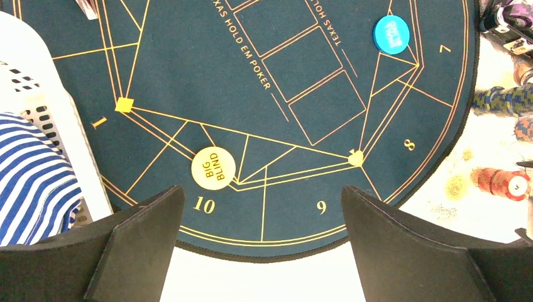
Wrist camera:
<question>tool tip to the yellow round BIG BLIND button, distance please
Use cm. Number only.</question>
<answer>17.7</answer>
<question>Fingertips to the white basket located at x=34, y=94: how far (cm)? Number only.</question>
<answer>28.4</answer>
